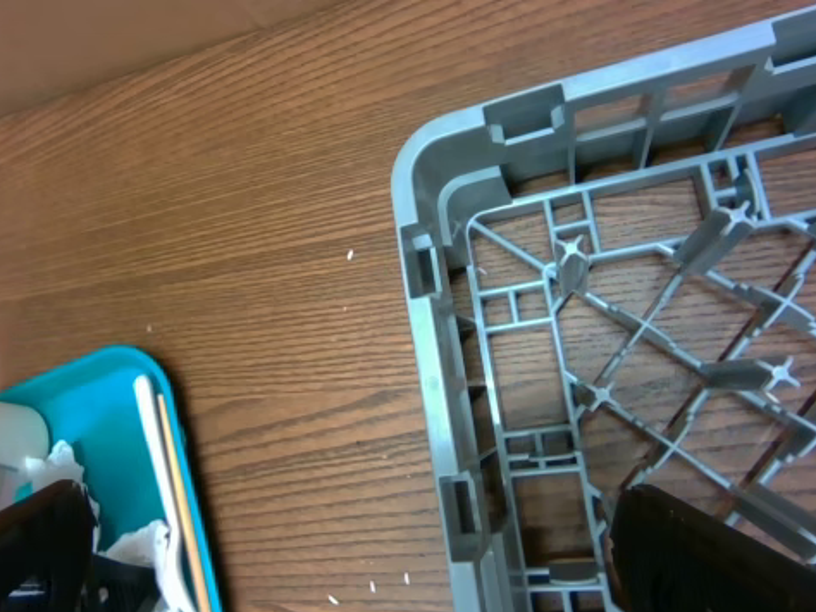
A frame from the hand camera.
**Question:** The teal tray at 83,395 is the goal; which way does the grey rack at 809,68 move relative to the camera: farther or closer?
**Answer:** farther

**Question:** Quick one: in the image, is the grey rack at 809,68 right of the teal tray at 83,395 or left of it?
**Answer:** right

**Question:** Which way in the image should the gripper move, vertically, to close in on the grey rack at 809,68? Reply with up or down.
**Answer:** up

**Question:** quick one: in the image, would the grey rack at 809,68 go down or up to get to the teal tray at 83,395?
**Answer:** down

